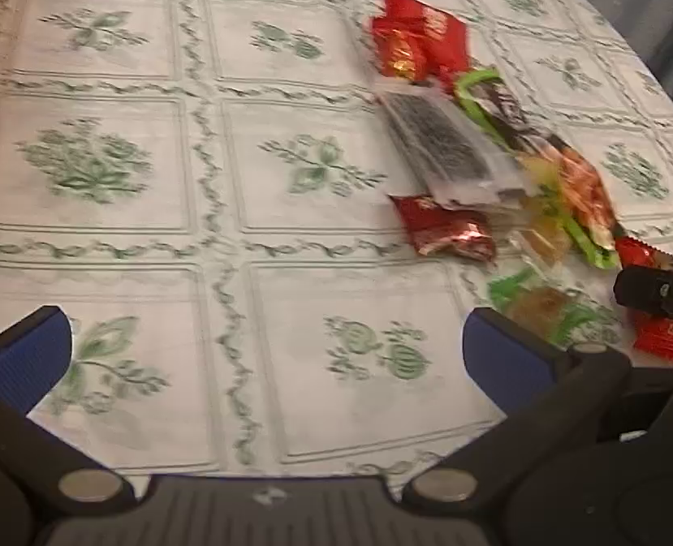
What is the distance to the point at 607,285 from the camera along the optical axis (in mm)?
267

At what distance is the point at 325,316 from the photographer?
21.3 centimetres

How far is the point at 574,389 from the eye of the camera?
86 mm

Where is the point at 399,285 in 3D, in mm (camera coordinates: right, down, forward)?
(24, 5, 232)

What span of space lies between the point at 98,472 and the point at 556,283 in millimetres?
232

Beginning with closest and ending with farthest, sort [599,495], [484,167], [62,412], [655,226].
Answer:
1. [599,495]
2. [62,412]
3. [484,167]
4. [655,226]

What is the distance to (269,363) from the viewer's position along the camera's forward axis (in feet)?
0.65

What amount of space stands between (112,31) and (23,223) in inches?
4.81

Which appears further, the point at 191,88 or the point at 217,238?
the point at 191,88

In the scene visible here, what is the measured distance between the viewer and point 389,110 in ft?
0.88

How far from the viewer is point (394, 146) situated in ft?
0.90

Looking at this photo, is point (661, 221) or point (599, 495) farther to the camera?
point (661, 221)

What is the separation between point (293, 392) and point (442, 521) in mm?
136

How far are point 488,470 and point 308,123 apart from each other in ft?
0.71

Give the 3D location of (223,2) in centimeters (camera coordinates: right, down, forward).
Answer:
(-5.9, -14.4, 29.8)

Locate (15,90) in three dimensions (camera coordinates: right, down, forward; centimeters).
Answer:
(-13.6, -7.4, 22.2)

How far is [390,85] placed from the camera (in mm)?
279

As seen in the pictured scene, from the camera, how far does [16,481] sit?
6.2 cm

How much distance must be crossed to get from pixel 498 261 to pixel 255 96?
131mm

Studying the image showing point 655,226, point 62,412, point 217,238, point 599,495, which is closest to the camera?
point 599,495

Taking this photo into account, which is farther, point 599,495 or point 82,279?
point 82,279

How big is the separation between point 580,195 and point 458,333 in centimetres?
9.2

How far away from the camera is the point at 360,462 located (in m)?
0.19
